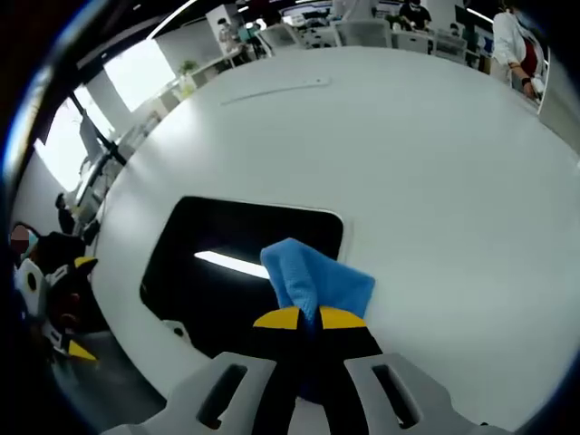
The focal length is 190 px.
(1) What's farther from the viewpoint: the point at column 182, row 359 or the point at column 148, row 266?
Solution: The point at column 148, row 266, by depth.
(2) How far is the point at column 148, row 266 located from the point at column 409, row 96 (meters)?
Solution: approx 0.500 meters
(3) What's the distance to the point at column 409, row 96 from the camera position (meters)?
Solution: The point at column 409, row 96 sits about 0.255 meters away.
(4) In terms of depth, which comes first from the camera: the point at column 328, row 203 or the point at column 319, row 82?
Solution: The closer one is the point at column 328, row 203.
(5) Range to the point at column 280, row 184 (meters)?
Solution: Estimated at 0.203 meters.
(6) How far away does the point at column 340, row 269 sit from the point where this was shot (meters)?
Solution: That's 0.127 meters.
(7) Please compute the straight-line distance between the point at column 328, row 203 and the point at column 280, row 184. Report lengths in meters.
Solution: About 0.059 meters, straight-line.
